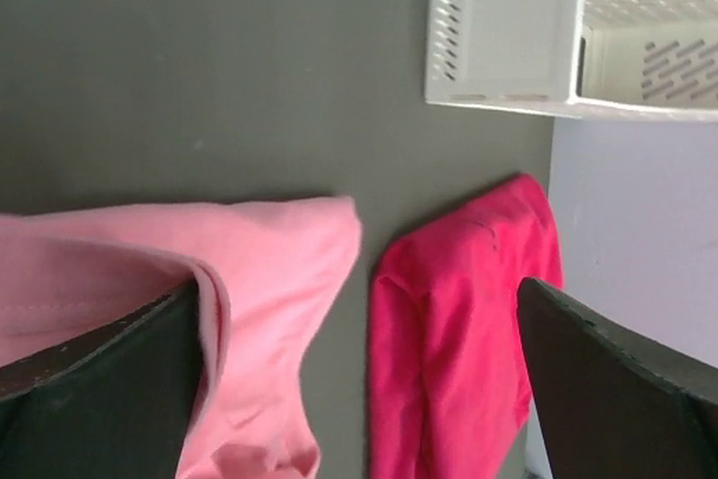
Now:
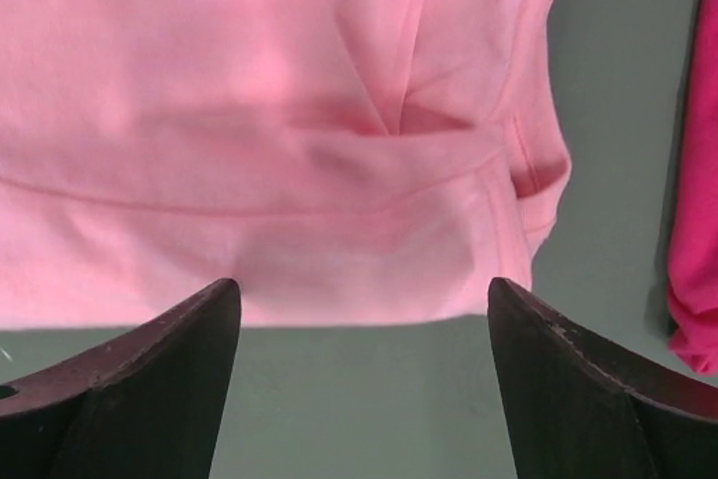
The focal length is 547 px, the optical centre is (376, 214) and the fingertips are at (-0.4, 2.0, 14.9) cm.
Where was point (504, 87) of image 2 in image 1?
[281, 416]
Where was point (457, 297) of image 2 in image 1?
out of view
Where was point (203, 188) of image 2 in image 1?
out of view
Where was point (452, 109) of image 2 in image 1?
[254, 442]
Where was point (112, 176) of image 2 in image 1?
out of view
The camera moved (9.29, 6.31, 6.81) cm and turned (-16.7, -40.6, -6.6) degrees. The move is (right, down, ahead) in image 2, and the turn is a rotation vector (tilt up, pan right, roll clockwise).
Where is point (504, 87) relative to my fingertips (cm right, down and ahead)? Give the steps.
In image 1: (281, 416)
Lens distortion: small
Corrected for the turn = (281, 416) rotated by (16.7, 40.6, 6.6) degrees = (680, 268)
Parallax in y = 268 − 87 = 181 px
Pixels from centre = 268 − 214 = 54 px
Depth = (focal length × move down − pixels from centre × move ahead) / parallax = (547 × 6.31 − 54 × 6.81) / 181 = (3451.57 − 367.74) / 181 = 3083.83 / 181 = 17.0 cm
Right of the camera = (x − centre x) × depth / focal length = (504 − 376) × 17.0 / 547 = 4.0 cm
Down from the camera = (y − centre y) × depth / focal length = (87 − 214) × 17.0 / 547 = -3.9 cm
Offset = (right, down, depth) − fingertips = (4.0, -3.9, 17.0) − (-0.4, 2.0, 14.9) = (4.4, -5.9, 2.1) cm
If I closed now, would that point be between the fingertips? no
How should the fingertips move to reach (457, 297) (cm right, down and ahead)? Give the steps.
In image 1: out of view, so can't triangulate
Depth by eye ≈ 16.9 cm
Right of the camera = (x − centre x) × depth / focal length = (457 − 376) × 16.9 / 547 = 2.5 cm
Down from the camera = (y − centre y) × depth / focal length = (297 − 214) × 16.9 / 547 = 2.6 cm
Offset = (right, down, depth) − fingertips = (2.5, 2.6, 16.9) − (-0.4, 2.0, 14.9) = (2.9, 0.6, 2.0) cm
If I closed now, would that point be between the fingertips? no
